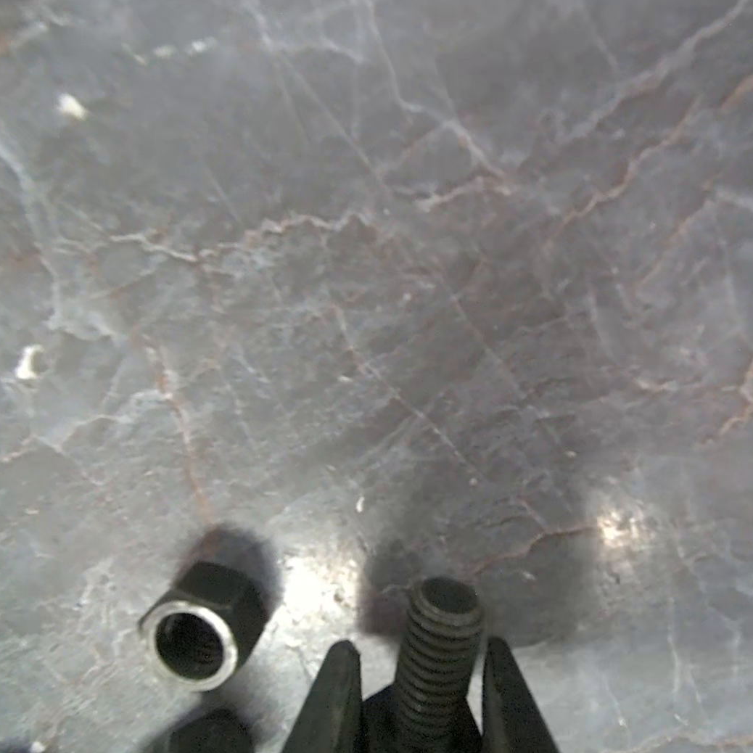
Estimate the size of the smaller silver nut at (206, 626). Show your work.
True size ~ 2.0 cm
Edge pixels: (169, 589), (243, 663)
Size in pixels = sqrt((243 - 169)**2 + (663 - 589)**2) = 105 px
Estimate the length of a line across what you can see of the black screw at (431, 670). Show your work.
True size ~ 1.3 cm
Edge pixels: (397, 663), (470, 678)
Size in pixels = sqrt((470 - 397)**2 + (678 - 663)**2) = 75 px
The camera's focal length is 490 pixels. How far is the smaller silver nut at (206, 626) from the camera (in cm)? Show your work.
Depth = focal length * true size / size in pixels = 490 * 2.0 / 105 = 9.3 cm
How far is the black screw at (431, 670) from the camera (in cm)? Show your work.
Depth = focal length * true size / size in pixels = 490 * 1.3 / 75 = 8.5 cm
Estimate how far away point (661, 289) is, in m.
0.084
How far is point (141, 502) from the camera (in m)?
0.104
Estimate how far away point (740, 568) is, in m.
0.094
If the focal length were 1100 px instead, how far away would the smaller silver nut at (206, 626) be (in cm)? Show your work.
Depth = focal length * true size / size in pixels = 1100 * 2.0 / 105 = 21.0 cm
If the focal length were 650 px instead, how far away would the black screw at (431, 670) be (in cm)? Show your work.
Depth = focal length * true size / size in pixels = 650 * 1.3 / 75 = 11.3 cm
